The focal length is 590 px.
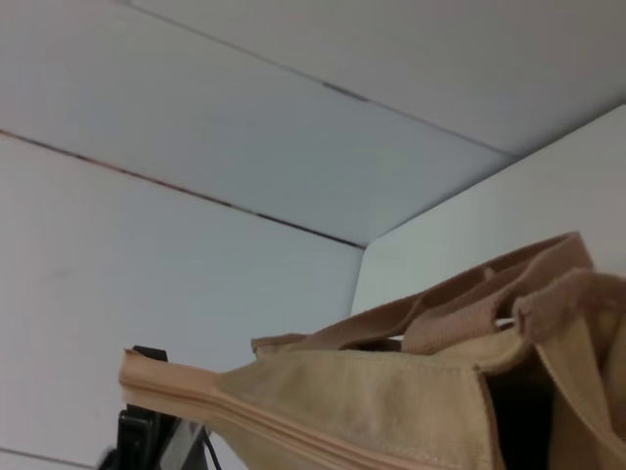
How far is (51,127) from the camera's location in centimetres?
80.0

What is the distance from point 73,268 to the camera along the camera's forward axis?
0.837 metres

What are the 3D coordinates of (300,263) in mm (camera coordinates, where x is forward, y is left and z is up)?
(933, 30, -44)

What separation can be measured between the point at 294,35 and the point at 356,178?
0.851ft

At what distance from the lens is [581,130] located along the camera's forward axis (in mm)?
518

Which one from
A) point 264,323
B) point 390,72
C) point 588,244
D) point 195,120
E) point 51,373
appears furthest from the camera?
point 264,323

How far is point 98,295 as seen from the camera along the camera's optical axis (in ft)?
2.752

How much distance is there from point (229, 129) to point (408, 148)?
0.694 ft

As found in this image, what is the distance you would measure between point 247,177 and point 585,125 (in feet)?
1.446

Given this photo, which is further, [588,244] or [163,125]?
[163,125]

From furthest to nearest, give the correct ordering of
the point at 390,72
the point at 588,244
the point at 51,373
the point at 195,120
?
the point at 51,373 > the point at 195,120 > the point at 390,72 > the point at 588,244

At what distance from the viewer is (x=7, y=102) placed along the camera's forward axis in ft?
2.480

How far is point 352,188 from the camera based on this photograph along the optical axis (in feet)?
2.521

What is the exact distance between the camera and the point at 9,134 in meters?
0.845

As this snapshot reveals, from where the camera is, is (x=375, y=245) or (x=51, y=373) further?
(x=375, y=245)

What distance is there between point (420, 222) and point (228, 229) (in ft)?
0.991

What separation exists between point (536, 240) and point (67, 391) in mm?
632

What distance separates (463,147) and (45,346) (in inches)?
23.73

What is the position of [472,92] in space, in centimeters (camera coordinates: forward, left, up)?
(53.0, -13.6, 12.7)

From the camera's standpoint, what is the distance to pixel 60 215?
84.5 cm

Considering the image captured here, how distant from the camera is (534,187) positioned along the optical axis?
558 millimetres

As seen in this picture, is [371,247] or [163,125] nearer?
[163,125]

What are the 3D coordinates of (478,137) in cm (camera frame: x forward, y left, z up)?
(59.5, -15.9, 9.8)
